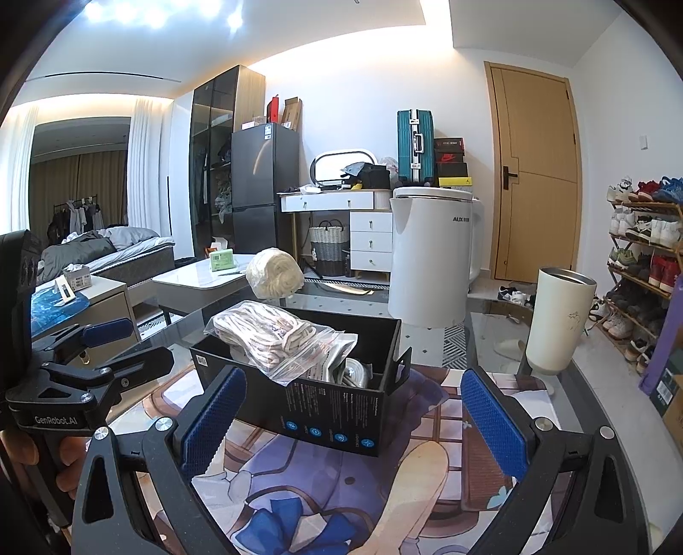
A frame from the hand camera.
Could you estimate how far the cream tumbler seen at column 559, row 320 is from the camera in millimetres?
239mm
Report the depth value at the black open box seen at column 324, row 410. [millimetres]
176mm
Distance between the point at column 516, row 196 and the black open box seen at column 324, row 410 please
[millimetres]
2454mm
what depth is the point at column 336, row 251 at
[millimetres]
2198mm
